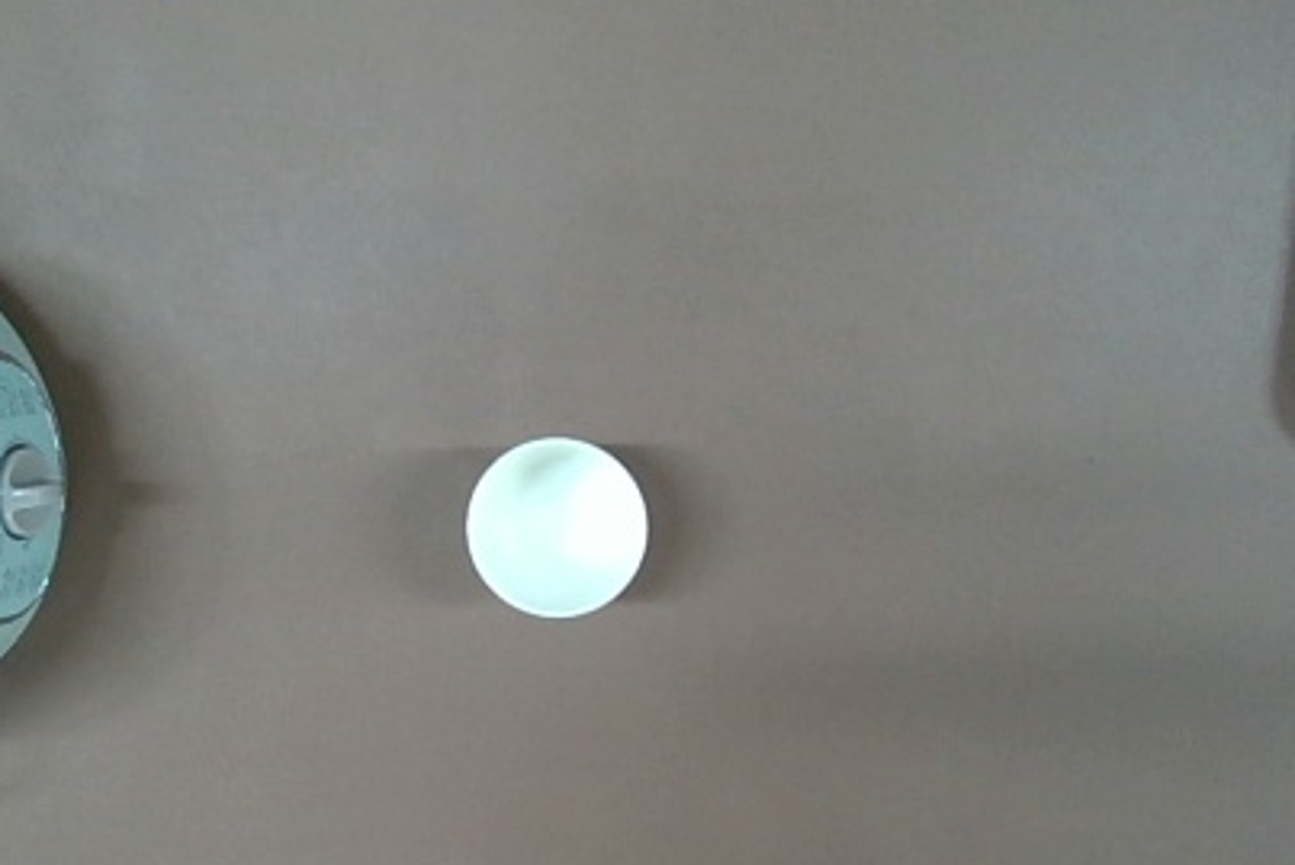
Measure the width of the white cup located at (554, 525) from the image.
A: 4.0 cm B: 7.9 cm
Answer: B
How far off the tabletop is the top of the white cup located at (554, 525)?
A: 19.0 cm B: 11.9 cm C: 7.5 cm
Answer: C
